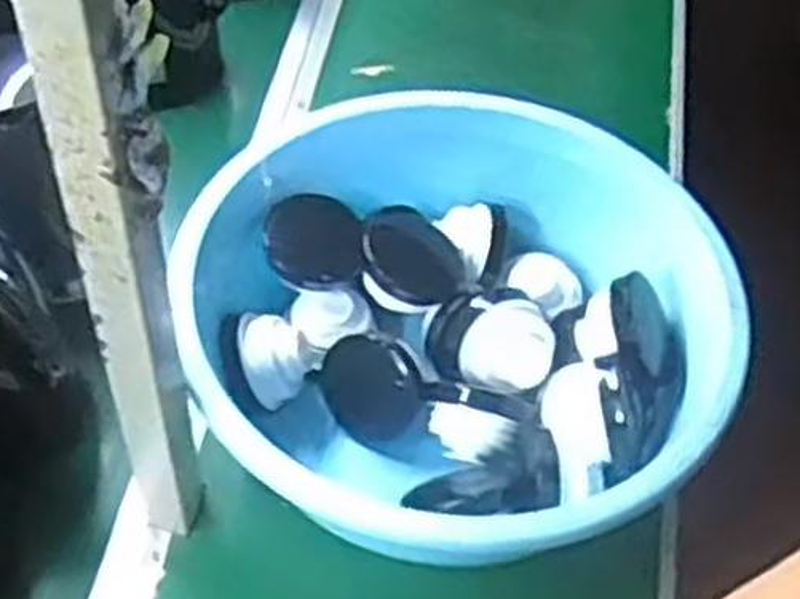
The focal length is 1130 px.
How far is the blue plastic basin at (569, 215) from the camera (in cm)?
79.6
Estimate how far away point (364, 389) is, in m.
0.796
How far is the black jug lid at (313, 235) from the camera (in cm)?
82.6
